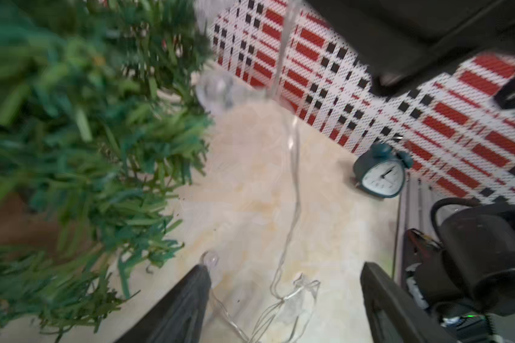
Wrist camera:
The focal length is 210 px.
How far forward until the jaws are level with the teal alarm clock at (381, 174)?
27.6 centimetres
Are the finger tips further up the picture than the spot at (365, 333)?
yes
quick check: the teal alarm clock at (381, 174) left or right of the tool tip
right
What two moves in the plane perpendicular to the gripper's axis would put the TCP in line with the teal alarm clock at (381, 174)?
18.6 centimetres right and 11.5 centimetres down
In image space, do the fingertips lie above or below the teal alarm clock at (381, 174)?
below
